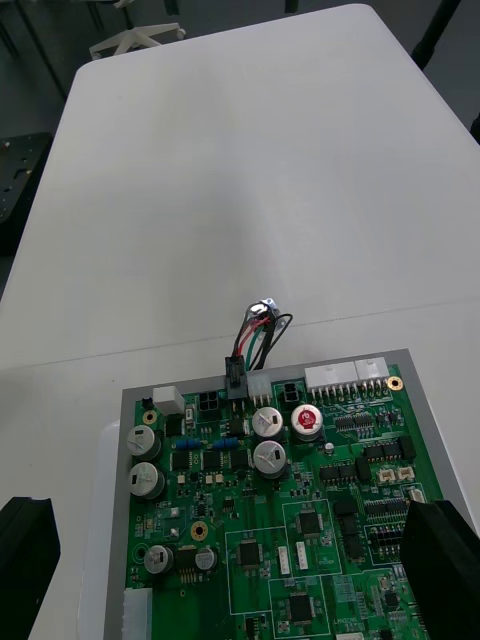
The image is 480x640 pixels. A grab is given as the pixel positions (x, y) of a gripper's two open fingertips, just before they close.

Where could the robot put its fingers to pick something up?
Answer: [[261, 393], [284, 505]]

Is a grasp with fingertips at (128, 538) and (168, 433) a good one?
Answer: No

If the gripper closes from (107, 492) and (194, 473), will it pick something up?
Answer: Yes

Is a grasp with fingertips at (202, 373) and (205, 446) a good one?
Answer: Yes

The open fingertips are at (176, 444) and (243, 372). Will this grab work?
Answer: No

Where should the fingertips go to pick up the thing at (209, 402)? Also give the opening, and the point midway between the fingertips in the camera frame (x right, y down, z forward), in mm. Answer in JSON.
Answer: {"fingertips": [[209, 363], [212, 456]], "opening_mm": 63, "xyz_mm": [-15, 55, 254]}

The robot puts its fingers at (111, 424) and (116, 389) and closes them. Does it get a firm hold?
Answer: No

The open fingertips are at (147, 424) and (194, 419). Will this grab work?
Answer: No

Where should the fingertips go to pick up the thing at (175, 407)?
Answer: [[149, 405], [195, 399]]

